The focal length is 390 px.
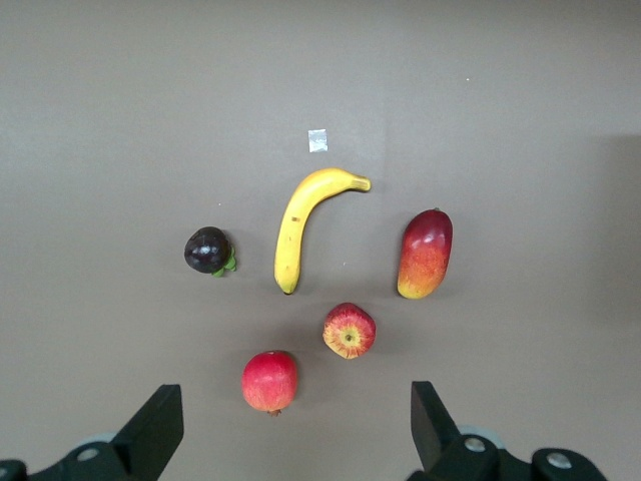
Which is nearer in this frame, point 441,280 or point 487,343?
point 441,280

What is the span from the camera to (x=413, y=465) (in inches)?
22.72

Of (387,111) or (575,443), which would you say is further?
(575,443)

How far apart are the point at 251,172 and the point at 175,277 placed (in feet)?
0.613

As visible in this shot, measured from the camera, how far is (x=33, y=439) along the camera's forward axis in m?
0.599

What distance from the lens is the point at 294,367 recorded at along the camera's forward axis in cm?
54.3

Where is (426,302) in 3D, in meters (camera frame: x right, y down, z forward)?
(0.145, 0.081, 0.548)

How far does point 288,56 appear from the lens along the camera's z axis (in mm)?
518

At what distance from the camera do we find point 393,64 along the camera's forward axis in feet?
1.685

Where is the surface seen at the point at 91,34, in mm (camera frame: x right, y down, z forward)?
(-316, -287, 524)

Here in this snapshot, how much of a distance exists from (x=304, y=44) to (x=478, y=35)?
0.748 feet

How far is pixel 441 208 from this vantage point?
533 mm

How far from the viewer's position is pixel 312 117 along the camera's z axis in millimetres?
526

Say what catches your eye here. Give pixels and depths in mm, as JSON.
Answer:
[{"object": "pomegranate", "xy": [270, 381], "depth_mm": 505}, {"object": "apple", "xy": [350, 331], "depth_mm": 494}]

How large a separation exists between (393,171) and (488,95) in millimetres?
160

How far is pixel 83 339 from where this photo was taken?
0.576 m

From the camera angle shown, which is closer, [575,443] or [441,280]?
[441,280]

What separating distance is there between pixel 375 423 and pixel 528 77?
0.526 meters
